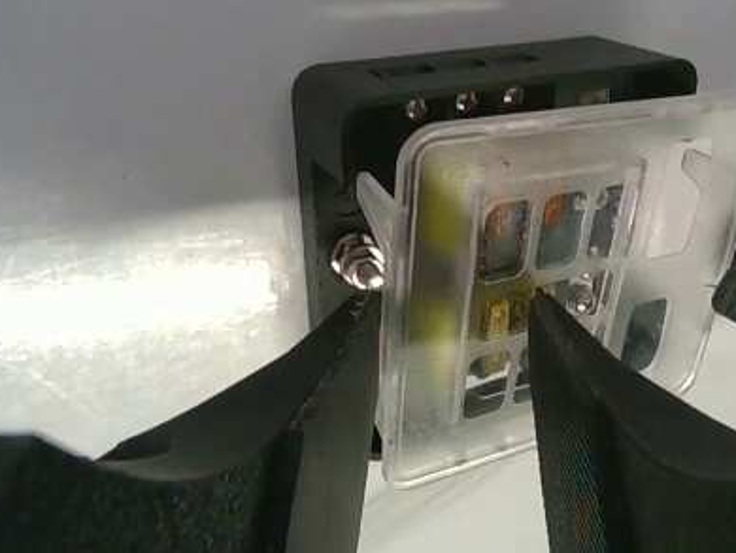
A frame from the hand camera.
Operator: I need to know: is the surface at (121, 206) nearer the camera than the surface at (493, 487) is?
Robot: yes
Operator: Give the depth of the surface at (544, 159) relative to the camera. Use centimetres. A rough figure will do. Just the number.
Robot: 13
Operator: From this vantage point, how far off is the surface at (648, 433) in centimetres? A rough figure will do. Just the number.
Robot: 8
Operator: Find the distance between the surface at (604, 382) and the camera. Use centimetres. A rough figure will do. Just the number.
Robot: 9
